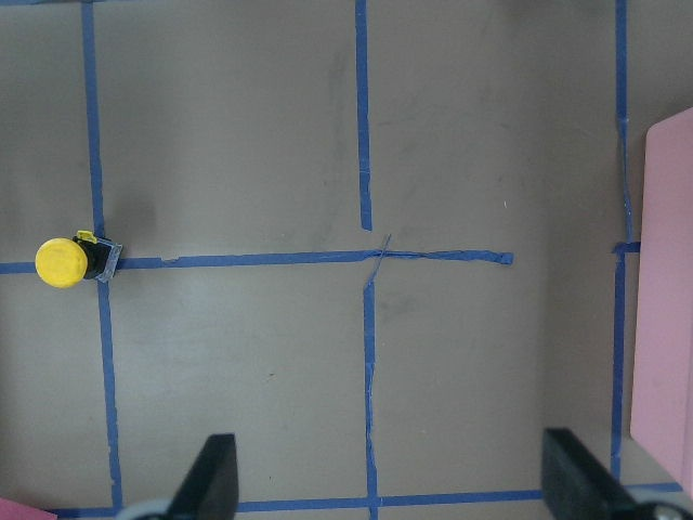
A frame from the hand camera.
- Which direction and how far sideways to align the fingertips with the button near <66, 262>? Tell me briefly.
- It comes to 22.7 cm left.
- Is the button near <66, 262> beyond where the jaws end up after a 53 cm advance along their pointing direction? Reply YES or NO.
- NO
- Looking at the wrist camera feed, what's the up/down separation between the button near <66, 262> and the gripper's pointing line? Tell me briefly.
- Jog 3.4 cm up.
